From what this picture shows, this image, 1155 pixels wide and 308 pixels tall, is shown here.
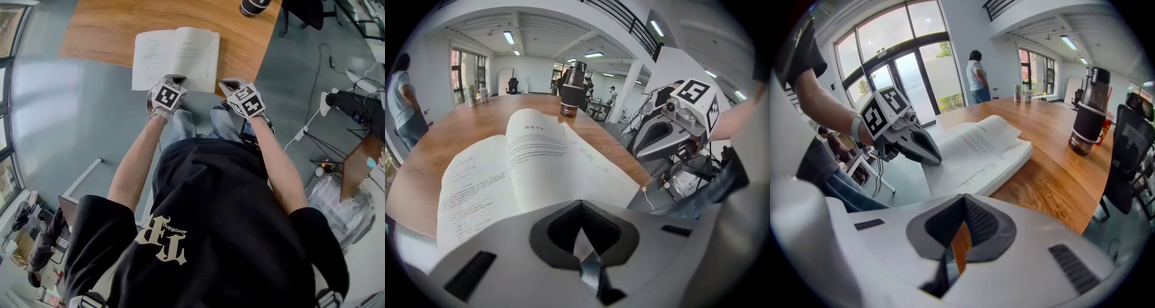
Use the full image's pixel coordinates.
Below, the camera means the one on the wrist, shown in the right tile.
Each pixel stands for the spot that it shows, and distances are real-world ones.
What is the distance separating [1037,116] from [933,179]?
565 millimetres

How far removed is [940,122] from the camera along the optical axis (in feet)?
2.04

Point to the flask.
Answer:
(1088, 123)

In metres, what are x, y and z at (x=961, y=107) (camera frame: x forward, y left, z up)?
(3.014, 0.079, 1.535)

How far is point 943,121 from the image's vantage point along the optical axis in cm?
62.7

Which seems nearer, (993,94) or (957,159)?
(957,159)

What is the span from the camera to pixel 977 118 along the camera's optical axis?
1.702ft

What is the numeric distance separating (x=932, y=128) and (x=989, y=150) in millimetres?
2901

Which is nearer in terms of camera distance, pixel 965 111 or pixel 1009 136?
pixel 1009 136

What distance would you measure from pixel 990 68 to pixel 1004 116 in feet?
9.64

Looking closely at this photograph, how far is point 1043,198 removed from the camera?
13.5 cm

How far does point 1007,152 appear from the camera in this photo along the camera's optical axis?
0.20 metres

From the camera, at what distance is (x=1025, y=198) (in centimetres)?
14.9

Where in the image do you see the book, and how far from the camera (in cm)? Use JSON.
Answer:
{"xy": [975, 150], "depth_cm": 22.3}

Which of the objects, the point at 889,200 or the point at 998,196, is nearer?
the point at 998,196

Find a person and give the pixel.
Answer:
(977, 75)

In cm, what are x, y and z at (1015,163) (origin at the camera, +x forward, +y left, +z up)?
(18.0, -11.2, -2.7)

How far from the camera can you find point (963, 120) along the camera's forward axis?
1.788ft

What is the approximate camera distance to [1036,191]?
0.15 meters

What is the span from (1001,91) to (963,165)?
346.4cm
